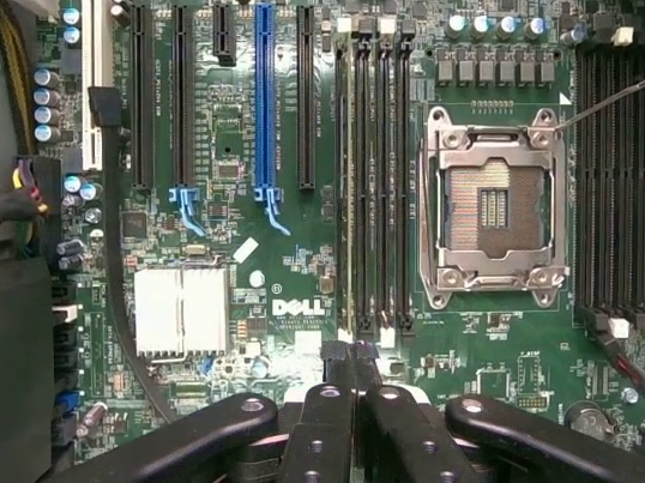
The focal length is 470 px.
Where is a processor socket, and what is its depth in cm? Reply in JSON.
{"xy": [492, 182], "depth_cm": 23.9}
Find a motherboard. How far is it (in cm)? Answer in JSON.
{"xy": [353, 165], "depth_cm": 23.9}
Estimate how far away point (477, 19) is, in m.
0.234
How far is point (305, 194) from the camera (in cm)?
24.0
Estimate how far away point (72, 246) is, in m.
0.231
